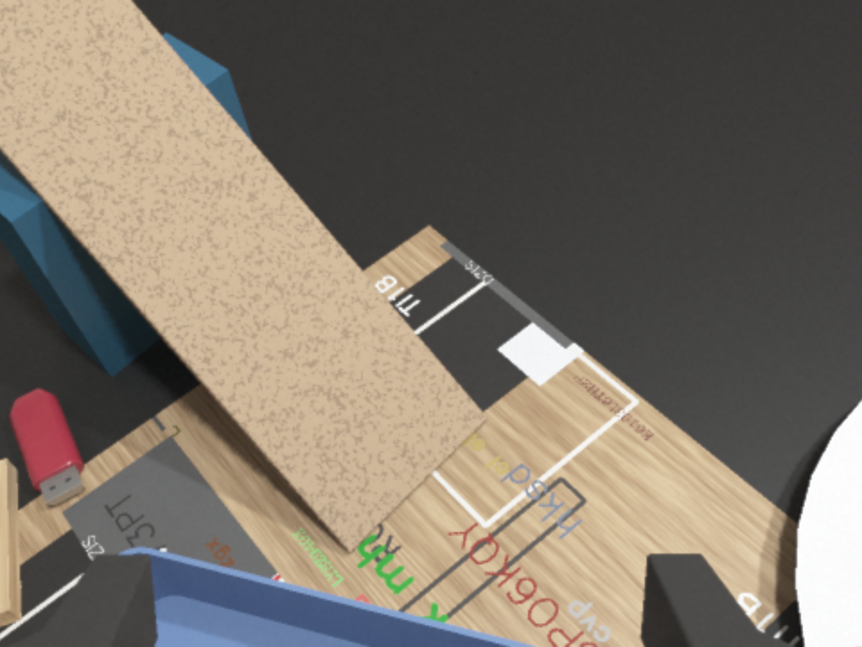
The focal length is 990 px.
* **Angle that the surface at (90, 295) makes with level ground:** 90 degrees
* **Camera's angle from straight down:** 38 degrees
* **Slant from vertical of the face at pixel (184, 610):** 90 degrees
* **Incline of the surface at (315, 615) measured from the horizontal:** 90 degrees
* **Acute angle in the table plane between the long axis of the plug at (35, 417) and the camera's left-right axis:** 60 degrees
